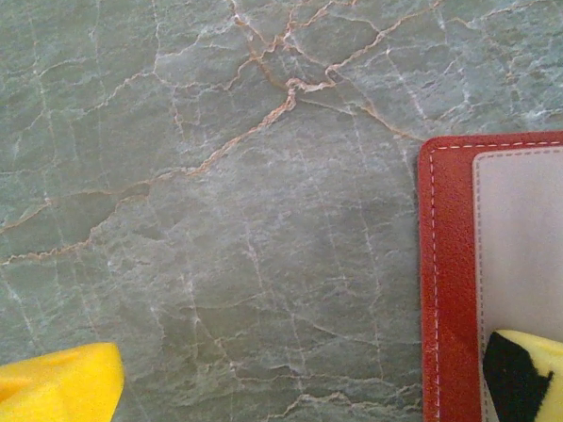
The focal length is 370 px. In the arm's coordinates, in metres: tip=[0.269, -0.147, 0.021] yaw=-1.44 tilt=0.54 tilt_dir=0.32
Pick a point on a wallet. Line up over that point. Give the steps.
Wallet: pixel (512, 202)
Going straight down, the gripper lands at: (307, 338)
Gap right in the image ≈ 0.056 m
Gap up in the image ≈ 0.038 m
Image right, in the arm's axes = (cos(yaw), sin(yaw)) = (cos(-1.44), sin(-1.44)) = (0.130, -0.991)
Image up, in the arm's axes = (-sin(yaw), cos(yaw)) = (0.991, 0.130)
Move = gap right × image right + gap up × image up = 0.056 × (0.130, -0.991) + 0.038 × (0.991, 0.130) = (0.045, -0.051) m
New position = tip + move = (0.269, -0.147) + (0.045, -0.051) = (0.314, -0.198) m
Distance to move = √(0.045² + (-0.051)²) = 0.068 m
Lined up to begin with (within 0.02 m)? 0.068 ≥ 0.02, so no
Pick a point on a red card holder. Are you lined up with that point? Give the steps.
Red card holder: pixel (447, 237)
Going straight down, the gripper lands at: (307, 338)
Gap right in the image ≈ 0.039 m
Gap up in the image ≈ 0.028 m
Image right, in the arm's axes = (cos(yaw), sin(yaw)) = (cos(-1.44), sin(-1.44)) = (0.130, -0.991)
Image up, in the arm's axes = (-sin(yaw), cos(yaw)) = (0.991, 0.130)
Move = gap right × image right + gap up × image up = 0.039 × (0.130, -0.991) + 0.028 × (0.991, 0.130) = (0.033, -0.035) m
New position = tip + move = (0.269, -0.147) + (0.033, -0.035) = (0.302, -0.182) m
Distance to move = √(0.033² + (-0.035)²) = 0.048 m
Lined up (within 0.02 m)? 0.048 ≥ 0.02, so no
